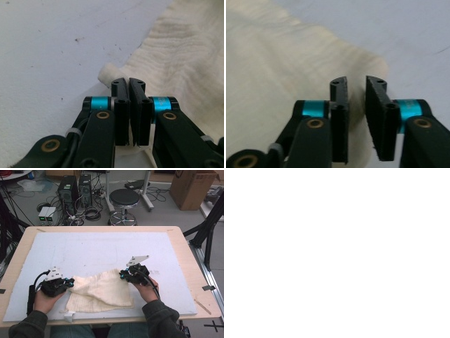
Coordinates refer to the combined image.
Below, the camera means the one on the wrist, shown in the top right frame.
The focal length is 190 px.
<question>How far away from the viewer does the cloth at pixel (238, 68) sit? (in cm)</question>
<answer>Estimated at 17.1 cm.</answer>
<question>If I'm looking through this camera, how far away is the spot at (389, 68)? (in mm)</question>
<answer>174 mm, roughly.</answer>
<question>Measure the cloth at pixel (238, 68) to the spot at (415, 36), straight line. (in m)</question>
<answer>It comes to 0.172 m.</answer>
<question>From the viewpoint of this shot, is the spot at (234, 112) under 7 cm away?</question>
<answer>No</answer>
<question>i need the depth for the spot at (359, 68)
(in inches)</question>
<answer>Its depth is about 6.4 in.</answer>
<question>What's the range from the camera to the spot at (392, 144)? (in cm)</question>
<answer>Roughly 7.9 cm.</answer>
